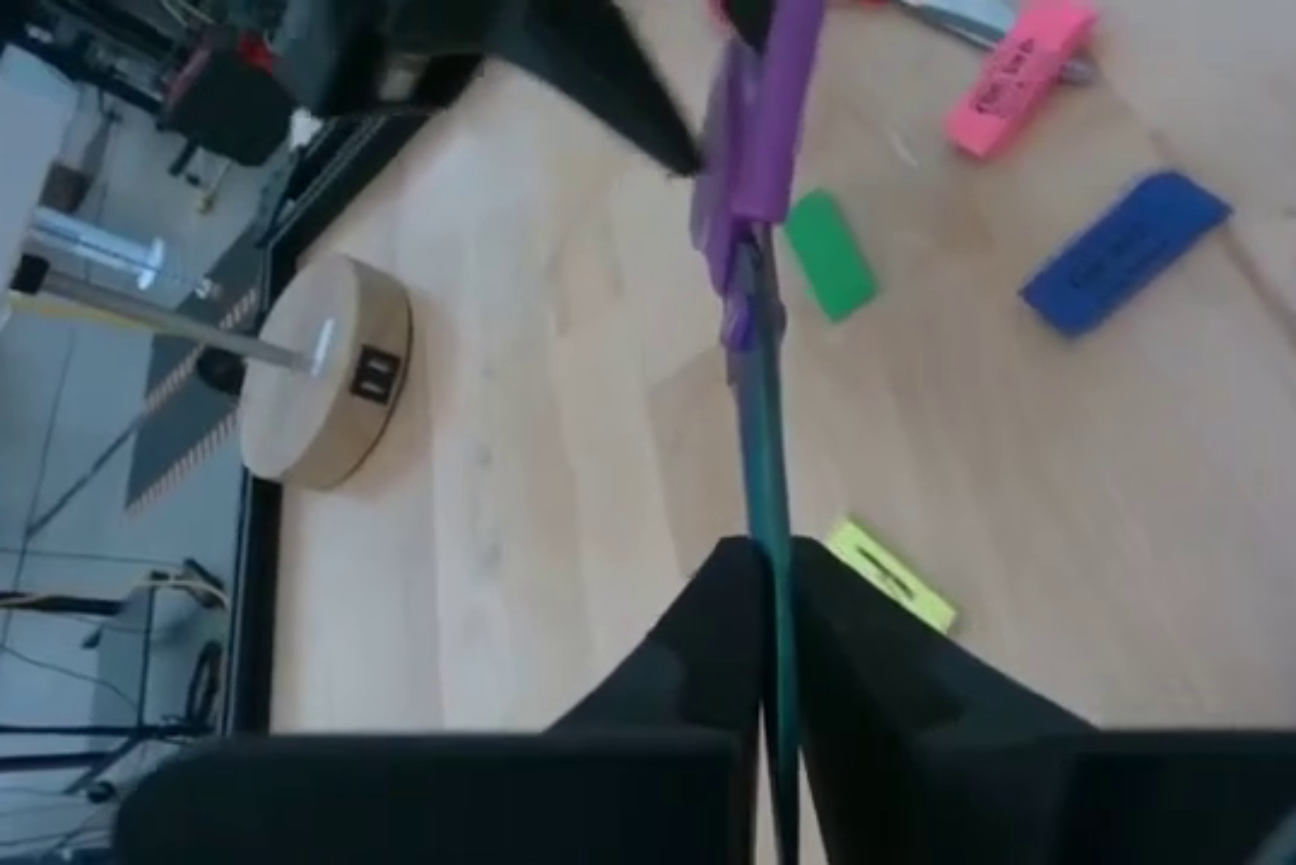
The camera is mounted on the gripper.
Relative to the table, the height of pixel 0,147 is 18.5 centimeters.
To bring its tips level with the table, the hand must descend 12.0 centimeters.
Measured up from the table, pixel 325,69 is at 15.1 centimeters.
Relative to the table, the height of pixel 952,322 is 0.0 centimeters.
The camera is 21.3 centimeters above the table.
